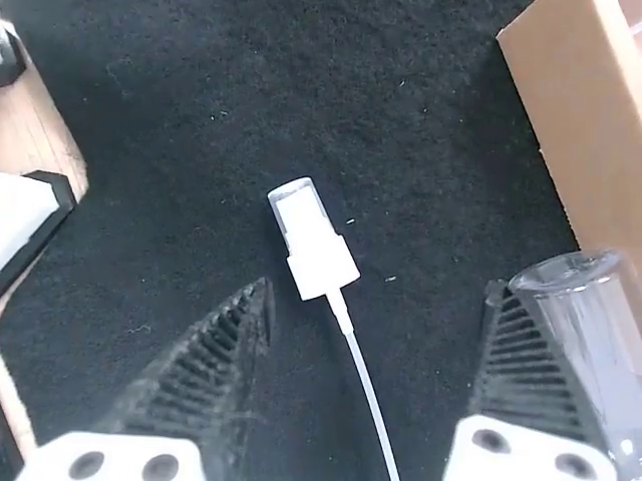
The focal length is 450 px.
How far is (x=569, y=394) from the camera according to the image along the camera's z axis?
0.277 feet

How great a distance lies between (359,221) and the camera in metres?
0.178

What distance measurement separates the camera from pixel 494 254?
0.183 meters

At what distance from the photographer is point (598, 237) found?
0.173 m

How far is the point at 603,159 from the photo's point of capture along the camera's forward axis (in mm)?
153

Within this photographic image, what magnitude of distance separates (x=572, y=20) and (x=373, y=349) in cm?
12.9

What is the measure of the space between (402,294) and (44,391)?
13.8 cm

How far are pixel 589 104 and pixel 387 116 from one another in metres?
0.068

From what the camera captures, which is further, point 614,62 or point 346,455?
point 346,455

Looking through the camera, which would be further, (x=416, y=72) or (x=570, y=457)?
(x=416, y=72)

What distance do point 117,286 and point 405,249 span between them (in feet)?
0.362

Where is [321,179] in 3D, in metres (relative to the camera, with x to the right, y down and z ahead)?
(0.002, -0.021, 0.177)

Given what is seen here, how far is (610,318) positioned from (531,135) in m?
0.077

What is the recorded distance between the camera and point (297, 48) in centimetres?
17.6

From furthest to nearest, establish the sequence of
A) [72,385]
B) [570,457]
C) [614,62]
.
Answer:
1. [72,385]
2. [614,62]
3. [570,457]

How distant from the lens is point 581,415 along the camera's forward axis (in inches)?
3.16

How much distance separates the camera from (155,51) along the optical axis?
17.1 cm

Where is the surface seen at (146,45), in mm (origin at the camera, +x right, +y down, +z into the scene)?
(-63, -71, 170)

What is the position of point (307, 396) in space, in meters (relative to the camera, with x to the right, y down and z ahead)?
(-0.003, 0.062, 0.176)

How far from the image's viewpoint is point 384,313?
0.179 meters

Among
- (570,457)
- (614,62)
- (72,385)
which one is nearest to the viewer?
(570,457)

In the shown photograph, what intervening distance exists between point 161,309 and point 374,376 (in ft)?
0.282

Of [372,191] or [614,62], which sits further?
[372,191]
